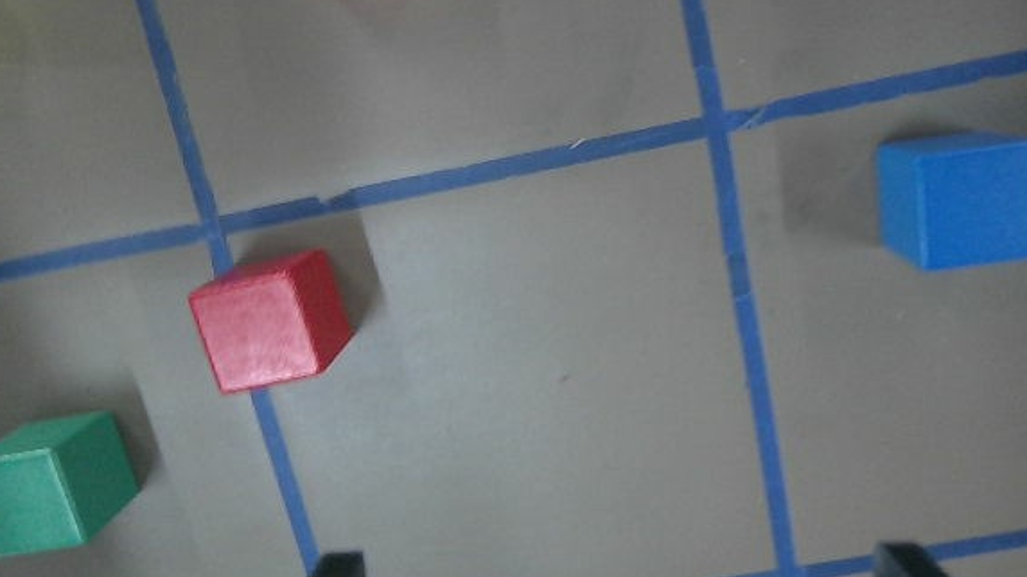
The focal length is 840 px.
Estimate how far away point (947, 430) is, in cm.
41.3
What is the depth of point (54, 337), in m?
0.42
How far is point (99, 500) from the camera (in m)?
0.41
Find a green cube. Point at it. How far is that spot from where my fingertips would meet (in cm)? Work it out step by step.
Where the fingertips would meet: at (614, 567), depth ~ 16.0 cm
Green cube: at (52, 480), depth ~ 38.3 cm
Ahead = object depth - fingertip depth = 38.3 - 16.0 = 22.3 cm
Right of the fingertips ~ -24.2 cm
Down from the fingertips ~ 4.1 cm
Distance = sqrt(ahead**2 + right**2 + down**2) = sqrt(22.3**2 + (-24.2)**2 + 4.1**2) = 33.2 cm
